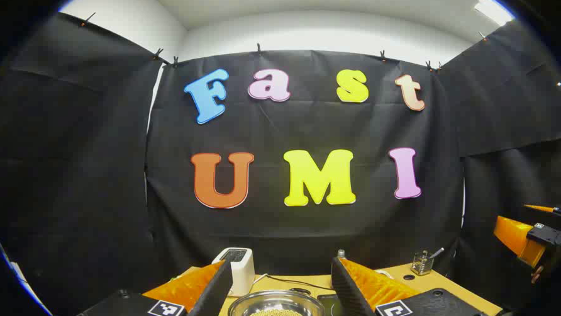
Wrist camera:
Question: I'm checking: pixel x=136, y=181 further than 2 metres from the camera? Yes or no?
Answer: No

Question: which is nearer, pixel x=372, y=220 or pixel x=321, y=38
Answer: Pixel x=372, y=220

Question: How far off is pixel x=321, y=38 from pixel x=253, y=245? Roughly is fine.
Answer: 1.57 metres

